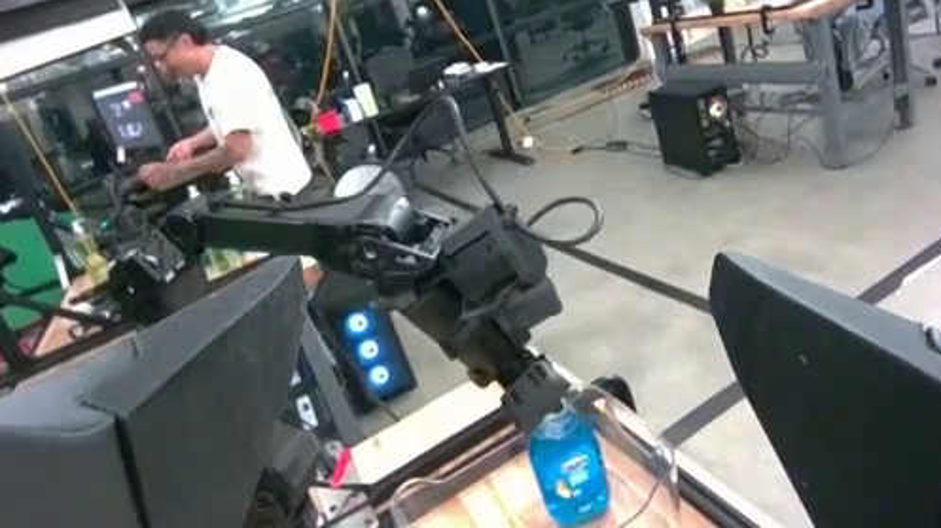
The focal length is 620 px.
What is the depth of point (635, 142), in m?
4.41
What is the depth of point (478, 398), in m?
0.90
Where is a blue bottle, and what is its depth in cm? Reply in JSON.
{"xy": [565, 445], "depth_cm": 60.7}
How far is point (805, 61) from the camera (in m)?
3.25
